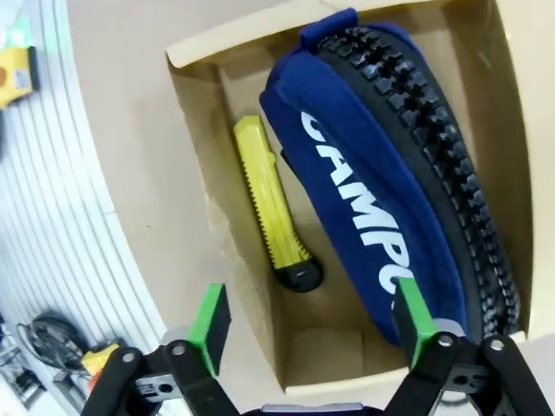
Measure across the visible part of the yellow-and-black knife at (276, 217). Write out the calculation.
Physical size ~ 14.6 cm
Endpoints: (237, 123), (307, 291)
Size in the image = sqrt((307 - 237)**2 + (291 - 123)**2) = 182 px
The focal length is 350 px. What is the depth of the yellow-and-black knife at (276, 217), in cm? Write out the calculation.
Distance = focal length * physical size / size in the image = 350 * 14.6 / 182 = 28.1 cm
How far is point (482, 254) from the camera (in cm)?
13.9
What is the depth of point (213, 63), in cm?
24.2
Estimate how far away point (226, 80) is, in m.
0.251
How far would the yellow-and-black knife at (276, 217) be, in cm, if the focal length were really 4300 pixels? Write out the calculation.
Distance = focal length * physical size / size in the image = 4300 * 14.6 / 182 = 344.9 cm
